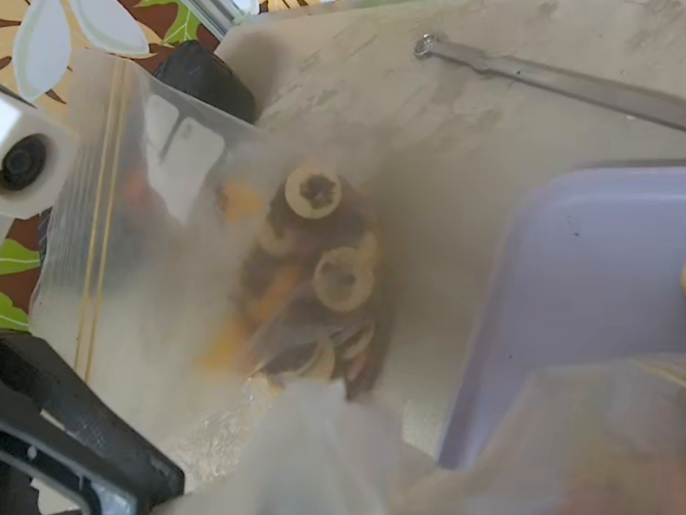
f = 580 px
far object the point at [568, 233] vs the point at [39, 200]:
the point at [568, 233]
the point at [513, 69] z distance from camera:
35.8 centimeters
estimated depth of the point at [621, 59]:
31.9 centimeters
the point at [307, 327] z-depth:
30.8 centimeters
the point at [314, 283] distance from viewpoint:
31.1 centimeters
